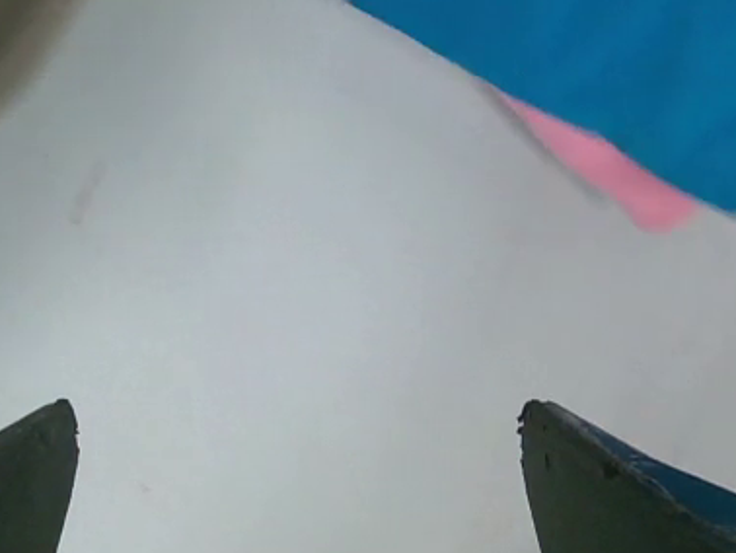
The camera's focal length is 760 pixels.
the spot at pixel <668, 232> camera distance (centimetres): 42.1
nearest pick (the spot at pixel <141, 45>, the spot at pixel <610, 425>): spot at pixel <141, 45>
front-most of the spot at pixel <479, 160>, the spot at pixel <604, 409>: spot at pixel <479, 160>
